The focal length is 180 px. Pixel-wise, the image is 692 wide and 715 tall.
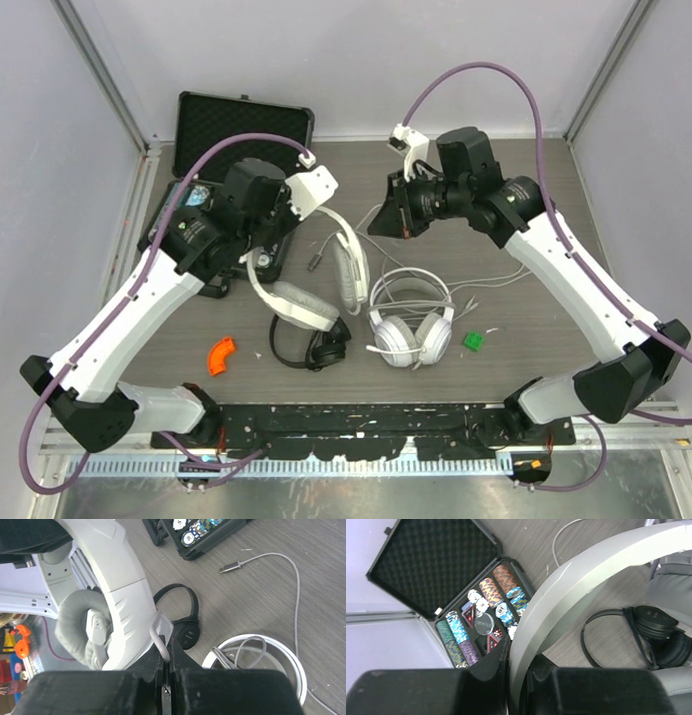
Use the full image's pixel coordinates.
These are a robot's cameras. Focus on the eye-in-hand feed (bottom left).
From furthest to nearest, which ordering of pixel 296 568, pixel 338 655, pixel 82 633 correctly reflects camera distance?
1. pixel 296 568
2. pixel 338 655
3. pixel 82 633

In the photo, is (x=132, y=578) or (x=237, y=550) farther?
(x=237, y=550)

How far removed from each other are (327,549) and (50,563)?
1.530 ft

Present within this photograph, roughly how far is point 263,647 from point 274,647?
37mm

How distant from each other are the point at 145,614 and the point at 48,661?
788mm

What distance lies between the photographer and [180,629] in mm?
396

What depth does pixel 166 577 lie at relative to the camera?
494 millimetres

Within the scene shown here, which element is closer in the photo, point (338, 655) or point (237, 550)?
point (338, 655)

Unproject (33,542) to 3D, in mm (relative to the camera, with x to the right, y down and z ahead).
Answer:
(-105, -59, 134)

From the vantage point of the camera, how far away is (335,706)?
1.014ft

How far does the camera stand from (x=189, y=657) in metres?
0.095

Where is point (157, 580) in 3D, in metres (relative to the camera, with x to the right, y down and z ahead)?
(-0.039, -0.112, 0.510)

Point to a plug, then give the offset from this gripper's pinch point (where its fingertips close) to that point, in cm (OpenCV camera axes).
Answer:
(232, 566), offset (14.4, -13.8, 25.4)

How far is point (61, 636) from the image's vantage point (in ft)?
0.744

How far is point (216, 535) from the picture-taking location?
0.394m

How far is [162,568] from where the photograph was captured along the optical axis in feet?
1.651

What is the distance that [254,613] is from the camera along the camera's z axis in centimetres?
38.2

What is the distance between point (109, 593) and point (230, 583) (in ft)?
1.114
